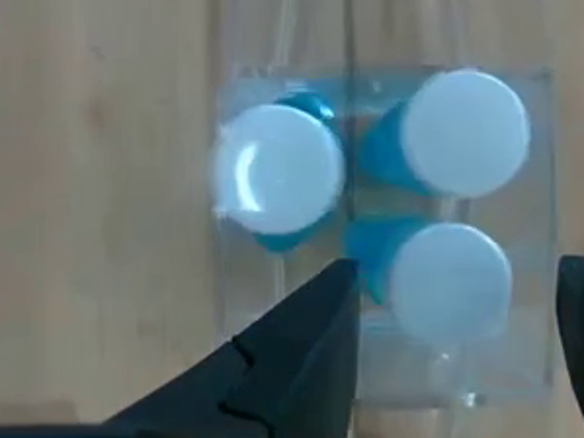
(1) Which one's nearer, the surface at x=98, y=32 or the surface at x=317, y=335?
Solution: the surface at x=317, y=335
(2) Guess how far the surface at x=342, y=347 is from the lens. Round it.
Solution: approx. 0.09m
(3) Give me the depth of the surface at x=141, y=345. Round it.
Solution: approx. 0.20m
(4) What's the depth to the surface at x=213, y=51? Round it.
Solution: approx. 0.20m
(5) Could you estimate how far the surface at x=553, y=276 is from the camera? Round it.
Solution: approx. 0.18m
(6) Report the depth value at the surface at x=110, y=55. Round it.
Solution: approx. 0.20m
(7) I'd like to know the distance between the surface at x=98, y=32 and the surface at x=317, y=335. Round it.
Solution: approx. 0.16m
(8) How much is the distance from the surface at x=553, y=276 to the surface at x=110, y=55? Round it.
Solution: approx. 0.15m
